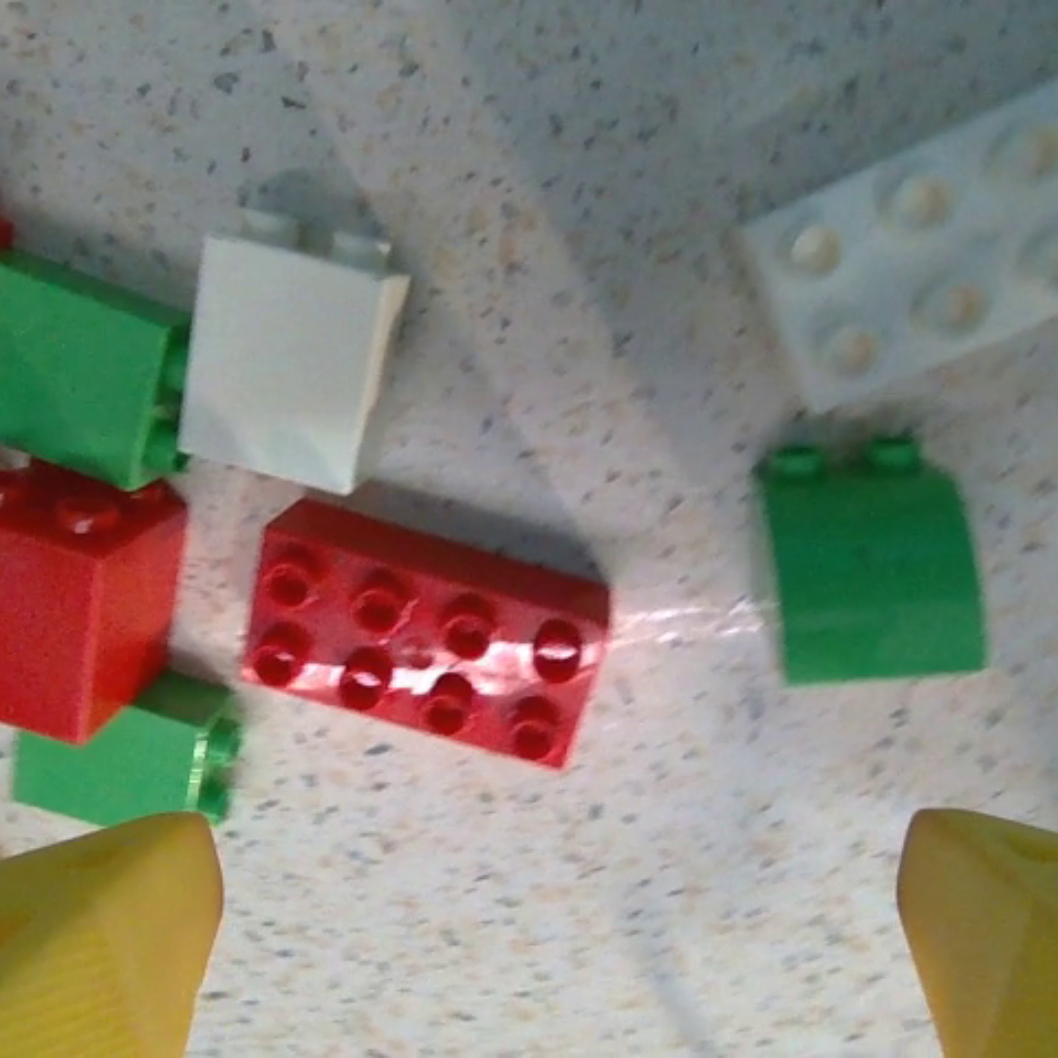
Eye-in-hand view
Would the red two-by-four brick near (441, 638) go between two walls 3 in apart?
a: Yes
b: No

a

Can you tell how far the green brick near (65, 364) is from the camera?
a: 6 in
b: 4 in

a

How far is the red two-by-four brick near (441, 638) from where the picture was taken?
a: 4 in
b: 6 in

b

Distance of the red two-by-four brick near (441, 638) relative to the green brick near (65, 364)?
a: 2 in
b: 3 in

b

